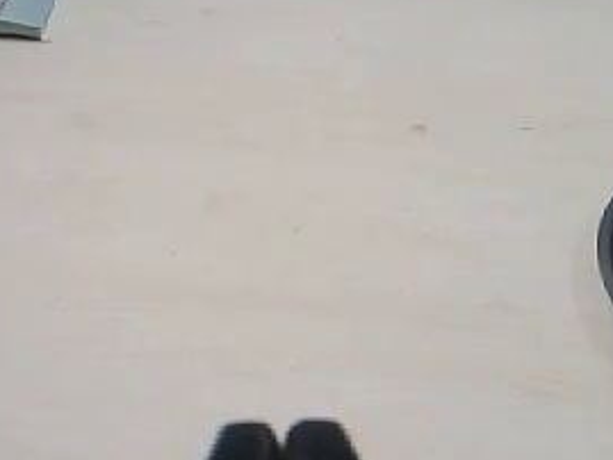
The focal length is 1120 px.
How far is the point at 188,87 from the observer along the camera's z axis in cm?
54.1

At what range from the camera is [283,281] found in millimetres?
420

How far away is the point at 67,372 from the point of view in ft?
1.23

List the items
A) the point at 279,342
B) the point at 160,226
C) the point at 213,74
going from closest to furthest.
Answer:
the point at 279,342 < the point at 160,226 < the point at 213,74

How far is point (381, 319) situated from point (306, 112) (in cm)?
15.0

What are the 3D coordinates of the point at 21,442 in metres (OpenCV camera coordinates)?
(-0.089, 0.067, 0.350)

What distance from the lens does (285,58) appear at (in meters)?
0.57

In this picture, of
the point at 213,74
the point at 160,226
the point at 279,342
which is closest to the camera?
the point at 279,342

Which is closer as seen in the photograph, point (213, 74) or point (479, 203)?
point (479, 203)

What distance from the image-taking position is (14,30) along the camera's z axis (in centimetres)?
57.6

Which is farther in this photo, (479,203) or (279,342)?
(479,203)

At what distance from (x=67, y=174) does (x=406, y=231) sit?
14.6 cm

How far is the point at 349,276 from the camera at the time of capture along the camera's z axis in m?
0.42

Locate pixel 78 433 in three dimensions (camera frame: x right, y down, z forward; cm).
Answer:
(-7.2, 6.5, 35.4)

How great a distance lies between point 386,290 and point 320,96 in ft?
0.49

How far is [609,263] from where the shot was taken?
1.362 feet

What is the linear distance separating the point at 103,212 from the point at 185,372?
0.10 m

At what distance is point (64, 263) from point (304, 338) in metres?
0.10

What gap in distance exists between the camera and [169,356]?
1.260ft

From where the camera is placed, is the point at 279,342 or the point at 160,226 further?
the point at 160,226

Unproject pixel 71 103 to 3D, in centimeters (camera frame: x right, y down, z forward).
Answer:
(-11.1, -6.0, 52.4)

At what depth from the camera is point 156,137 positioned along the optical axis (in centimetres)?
50.1

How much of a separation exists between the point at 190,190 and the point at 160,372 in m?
0.11
